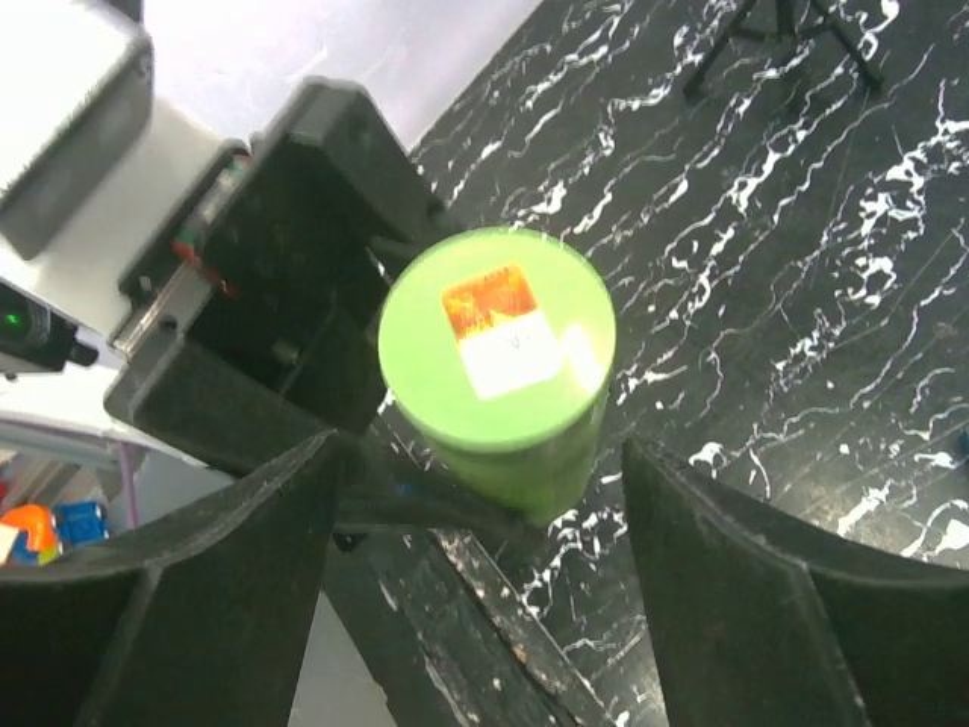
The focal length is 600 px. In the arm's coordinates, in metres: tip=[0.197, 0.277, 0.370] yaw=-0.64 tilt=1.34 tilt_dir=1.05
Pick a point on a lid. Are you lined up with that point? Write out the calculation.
Lid: at (495, 356)
Spot straight below the gripper: (479, 448)
Error right in the image ≈ 0.021 m
Error up in the image ≈ 0.007 m
Image right, in the arm's axes = (cos(yaw), sin(yaw)) = (cos(-0.64), sin(-0.64)) = (0.802, -0.597)
Image up, in the arm's axes = (-sin(yaw), cos(yaw)) = (0.597, 0.802)
Move = error right · image right + error up · image up = 0.021 · (0.802, -0.597) + 0.007 · (0.597, 0.802) = (0.021, -0.007) m
New position = tip + move = (0.197, 0.277) + (0.021, -0.007) = (0.218, 0.270) m
Distance to move = √(0.021² + (-0.007)²) = 0.022 m
Lined up (within 0.02 m)? 0.022 ≥ 0.02, so no
